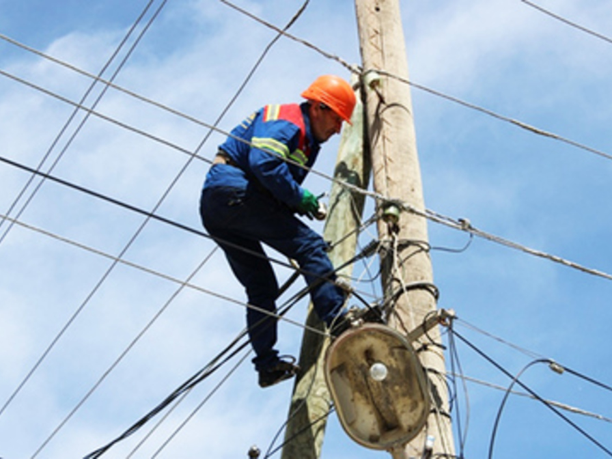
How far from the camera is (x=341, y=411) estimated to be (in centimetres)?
603

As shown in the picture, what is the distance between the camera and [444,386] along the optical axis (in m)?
6.42

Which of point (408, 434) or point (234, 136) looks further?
point (234, 136)

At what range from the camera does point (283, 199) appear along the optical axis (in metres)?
6.91

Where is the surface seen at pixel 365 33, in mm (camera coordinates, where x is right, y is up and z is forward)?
(346, 1152, 7884)

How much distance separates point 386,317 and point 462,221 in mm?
817

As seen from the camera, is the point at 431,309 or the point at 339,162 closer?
the point at 431,309

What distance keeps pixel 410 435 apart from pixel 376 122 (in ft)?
7.03

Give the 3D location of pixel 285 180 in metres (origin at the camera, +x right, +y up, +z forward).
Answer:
(-0.11, 0.25, 6.86)

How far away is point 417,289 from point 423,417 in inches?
33.6

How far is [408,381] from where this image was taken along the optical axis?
604 centimetres

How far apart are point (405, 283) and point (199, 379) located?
136 cm

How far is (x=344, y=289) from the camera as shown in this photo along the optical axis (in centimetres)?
690

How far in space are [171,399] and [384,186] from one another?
63.6 inches

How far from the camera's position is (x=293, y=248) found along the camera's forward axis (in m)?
6.98

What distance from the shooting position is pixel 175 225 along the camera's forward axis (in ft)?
21.6

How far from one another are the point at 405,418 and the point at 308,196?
60.0 inches

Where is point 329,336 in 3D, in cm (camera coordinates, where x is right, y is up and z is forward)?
(12, -53, 673)

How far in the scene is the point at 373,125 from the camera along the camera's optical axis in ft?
24.6

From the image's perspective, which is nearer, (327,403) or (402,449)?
(402,449)

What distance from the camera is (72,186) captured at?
6.21 m
